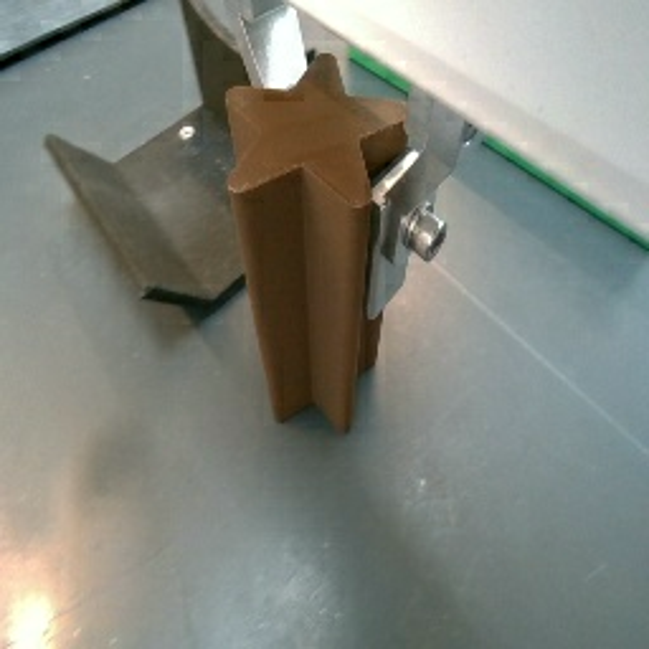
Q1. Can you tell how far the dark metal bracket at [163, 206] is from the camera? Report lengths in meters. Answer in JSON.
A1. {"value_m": 0.24}

